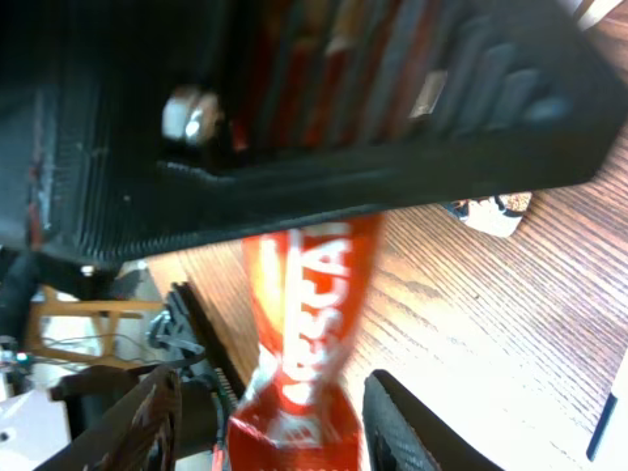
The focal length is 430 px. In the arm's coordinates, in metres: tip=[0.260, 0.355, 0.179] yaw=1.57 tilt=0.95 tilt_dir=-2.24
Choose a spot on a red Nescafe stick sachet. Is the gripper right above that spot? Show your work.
Red Nescafe stick sachet: pixel (293, 429)
Where the gripper would land: (541, 325)
Gap right in the picture ≈ 0.006 m, ignoring height (the point only appears left of the landing spot because of the viewpoint)
Gap up in the picture ≈ -0.007 m
Picture right, in the arm's axes = (cos(yaw), sin(yaw)) = (cos(1.57), sin(1.57)) = (0.001, 1.000)
Picture up, in the arm's axes = (-sin(yaw), cos(yaw)) = (-1.000, 0.001)
Move = gap right · picture right + gap up · picture up = 0.006 · (0.001, 1.000) + (-0.007) · (-1.000, 0.001) = (0.007, 0.006) m
Target = tip + move = (0.260, 0.355) + (0.007, 0.006) = (0.267, 0.361) m
Distance to move = √(0.007² + 0.006²) = 0.009 m
Lined up (within 0.02 m)? 0.009 < 0.02, so yes
